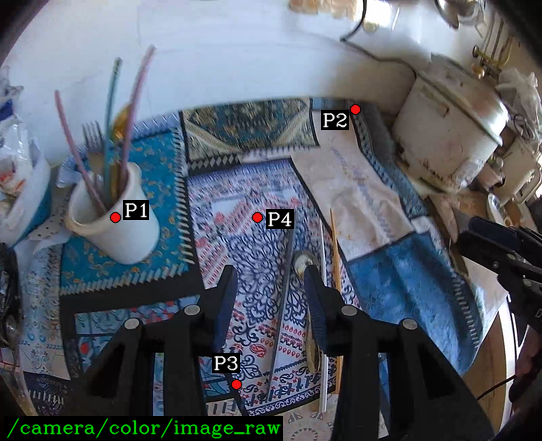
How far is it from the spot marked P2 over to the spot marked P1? 466 millimetres
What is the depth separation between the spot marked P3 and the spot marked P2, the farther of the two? 224 millimetres
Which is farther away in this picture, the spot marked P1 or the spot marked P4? The spot marked P4
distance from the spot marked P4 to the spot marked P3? 203 millimetres
